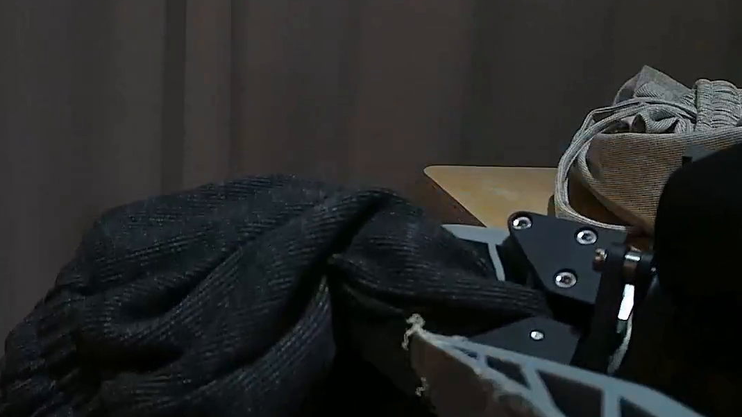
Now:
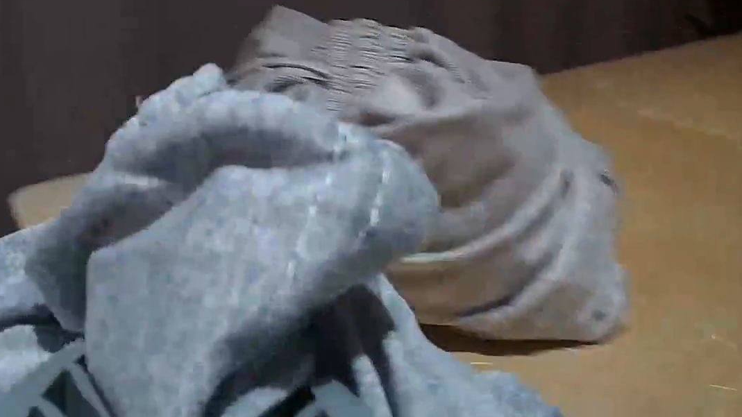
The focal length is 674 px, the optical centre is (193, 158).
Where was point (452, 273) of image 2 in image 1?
out of view
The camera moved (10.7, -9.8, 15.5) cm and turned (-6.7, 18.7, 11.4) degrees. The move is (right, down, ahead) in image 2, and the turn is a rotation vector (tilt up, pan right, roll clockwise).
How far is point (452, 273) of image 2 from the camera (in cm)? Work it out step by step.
Match in image 1: out of view, so can't triangulate
Depth by eye ≈ 24.4 cm
